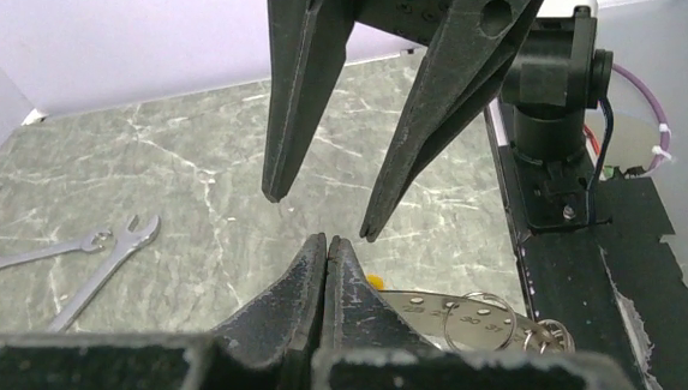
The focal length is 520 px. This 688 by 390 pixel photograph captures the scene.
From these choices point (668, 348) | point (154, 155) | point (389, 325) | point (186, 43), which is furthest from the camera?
point (186, 43)

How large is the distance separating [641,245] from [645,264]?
0.02 metres

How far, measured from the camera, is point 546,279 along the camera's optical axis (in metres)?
0.42

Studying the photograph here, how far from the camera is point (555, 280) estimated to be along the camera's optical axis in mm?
414

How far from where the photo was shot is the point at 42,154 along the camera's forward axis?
739 millimetres

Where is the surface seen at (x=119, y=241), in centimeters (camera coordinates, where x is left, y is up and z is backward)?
(24.5, -5.1, -57.0)

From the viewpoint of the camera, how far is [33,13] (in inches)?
29.11

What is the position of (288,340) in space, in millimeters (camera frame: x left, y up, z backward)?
(8, -22, -78)

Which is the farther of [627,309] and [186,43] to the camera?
[186,43]

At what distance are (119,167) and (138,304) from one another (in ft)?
0.78

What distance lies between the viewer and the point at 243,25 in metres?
0.74

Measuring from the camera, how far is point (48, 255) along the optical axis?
58.5 centimetres

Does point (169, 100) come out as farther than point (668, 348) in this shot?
Yes

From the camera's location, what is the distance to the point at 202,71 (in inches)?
31.40

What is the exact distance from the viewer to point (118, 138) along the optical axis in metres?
0.72

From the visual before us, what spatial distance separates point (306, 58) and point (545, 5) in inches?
12.40

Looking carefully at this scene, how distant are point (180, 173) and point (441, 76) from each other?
0.54 m

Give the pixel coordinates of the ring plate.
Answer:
(458,316)
